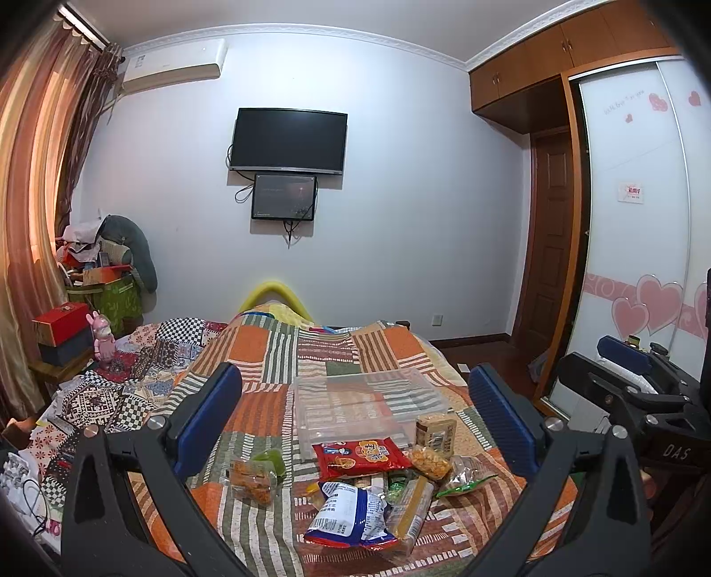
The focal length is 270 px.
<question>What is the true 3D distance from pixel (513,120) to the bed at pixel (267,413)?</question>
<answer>257.4 cm</answer>
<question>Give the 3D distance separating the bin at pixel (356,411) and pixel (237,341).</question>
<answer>50.8 cm</answer>
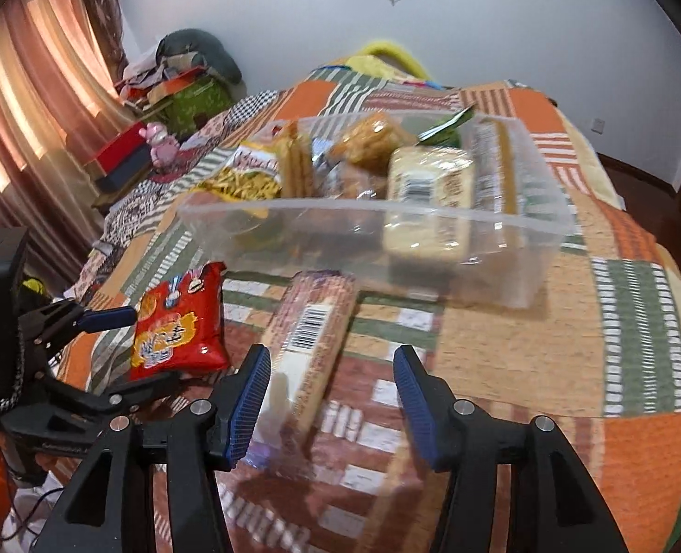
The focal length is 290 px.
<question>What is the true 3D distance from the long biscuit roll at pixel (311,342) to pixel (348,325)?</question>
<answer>3.5 cm</answer>
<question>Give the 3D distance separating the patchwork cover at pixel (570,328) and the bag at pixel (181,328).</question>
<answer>25.8 cm</answer>
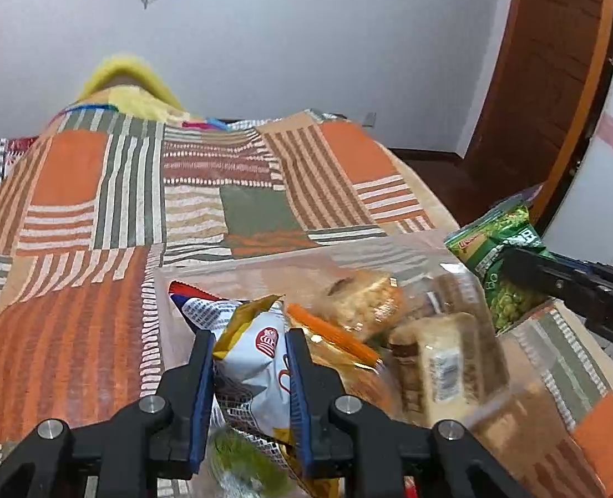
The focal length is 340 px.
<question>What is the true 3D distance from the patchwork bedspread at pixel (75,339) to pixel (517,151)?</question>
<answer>224.4 cm</answer>
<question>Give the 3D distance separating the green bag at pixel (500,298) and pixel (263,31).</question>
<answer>146.6 cm</answer>
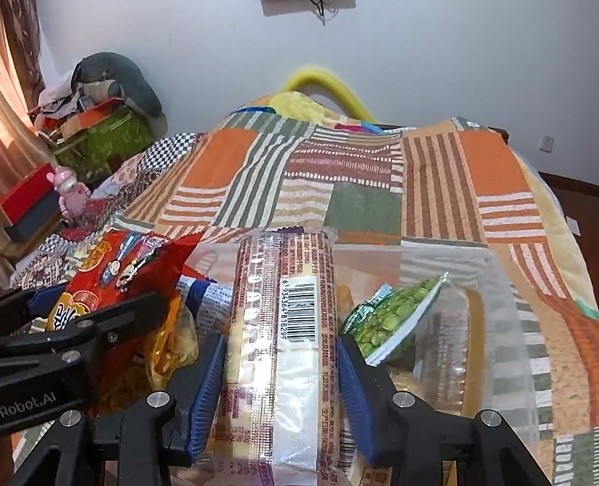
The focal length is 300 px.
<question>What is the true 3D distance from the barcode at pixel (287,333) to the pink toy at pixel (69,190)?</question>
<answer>106.5 cm</answer>
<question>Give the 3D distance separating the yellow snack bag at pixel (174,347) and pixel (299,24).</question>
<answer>143.4 cm</answer>
